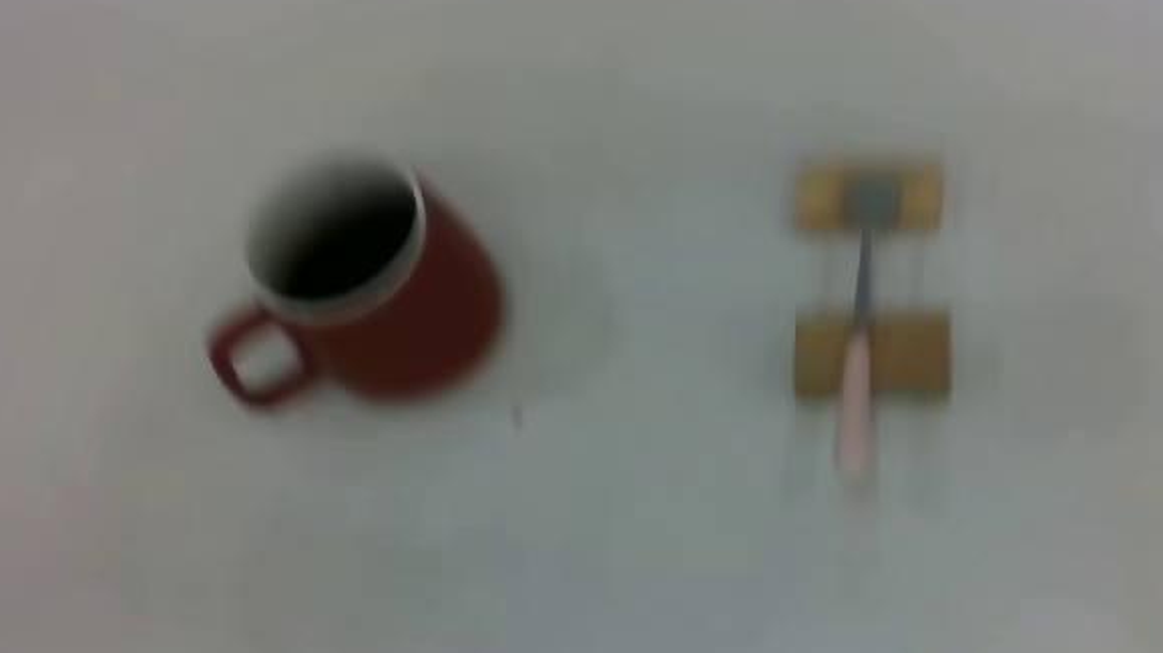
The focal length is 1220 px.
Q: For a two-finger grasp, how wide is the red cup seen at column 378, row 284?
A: 10.4 cm
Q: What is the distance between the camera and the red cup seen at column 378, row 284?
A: 46.6 cm
